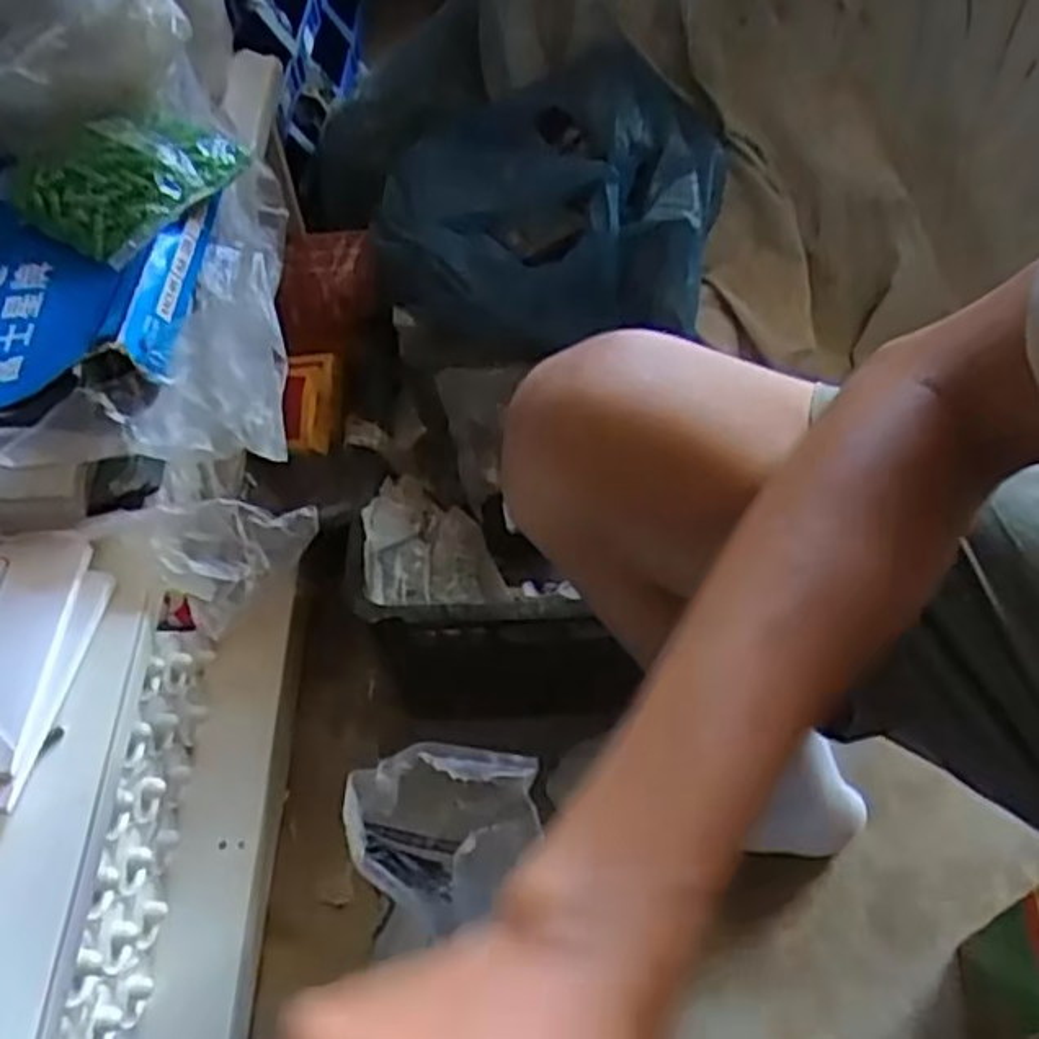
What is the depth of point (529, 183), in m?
0.768
